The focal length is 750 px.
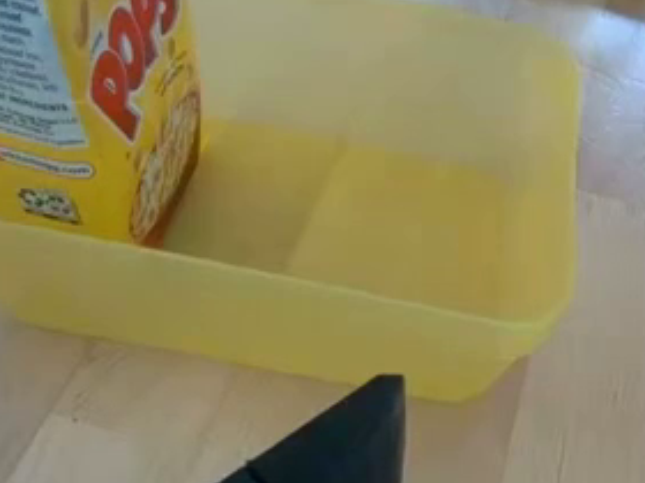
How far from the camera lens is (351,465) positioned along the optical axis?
0.075 metres

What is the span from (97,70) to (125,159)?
0.106 ft

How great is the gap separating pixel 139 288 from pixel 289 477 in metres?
0.154

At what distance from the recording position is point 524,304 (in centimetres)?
26.9

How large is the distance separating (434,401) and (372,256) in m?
0.062

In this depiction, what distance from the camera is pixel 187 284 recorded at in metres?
0.210

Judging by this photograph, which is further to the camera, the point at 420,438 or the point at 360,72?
the point at 360,72

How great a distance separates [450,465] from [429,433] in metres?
0.013

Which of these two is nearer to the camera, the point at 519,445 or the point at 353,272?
the point at 519,445

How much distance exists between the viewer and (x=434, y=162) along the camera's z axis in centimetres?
31.1

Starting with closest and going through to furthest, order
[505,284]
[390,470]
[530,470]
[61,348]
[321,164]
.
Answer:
[390,470]
[530,470]
[61,348]
[505,284]
[321,164]

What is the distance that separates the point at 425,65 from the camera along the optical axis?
28.2 cm

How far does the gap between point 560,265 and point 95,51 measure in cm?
13.6

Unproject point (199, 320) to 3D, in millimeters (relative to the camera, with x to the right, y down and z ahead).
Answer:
(-35, 24, 230)

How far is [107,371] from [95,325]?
0.050 feet

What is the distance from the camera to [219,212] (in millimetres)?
291

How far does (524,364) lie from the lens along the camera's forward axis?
256 mm

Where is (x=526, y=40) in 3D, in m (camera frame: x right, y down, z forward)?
(0.073, -0.072, 0.260)

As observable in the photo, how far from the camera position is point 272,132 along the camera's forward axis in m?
0.316

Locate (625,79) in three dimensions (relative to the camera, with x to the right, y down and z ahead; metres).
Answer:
(0.149, -0.081, 0.351)

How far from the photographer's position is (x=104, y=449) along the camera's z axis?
237 millimetres

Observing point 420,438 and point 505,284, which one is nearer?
point 420,438

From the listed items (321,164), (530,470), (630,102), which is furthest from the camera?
(630,102)
